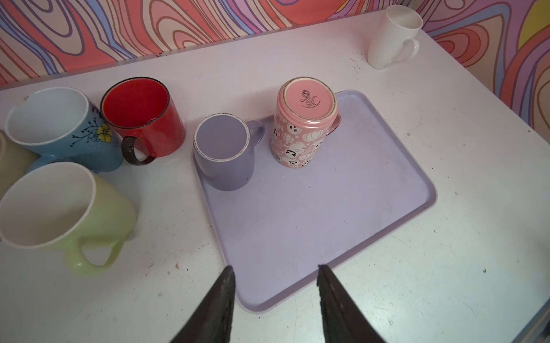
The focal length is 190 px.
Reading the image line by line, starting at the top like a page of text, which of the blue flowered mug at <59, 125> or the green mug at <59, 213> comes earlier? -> the blue flowered mug
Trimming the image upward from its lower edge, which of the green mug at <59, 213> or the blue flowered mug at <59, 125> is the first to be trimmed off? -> the green mug
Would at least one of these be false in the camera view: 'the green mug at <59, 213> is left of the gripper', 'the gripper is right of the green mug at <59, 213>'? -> no
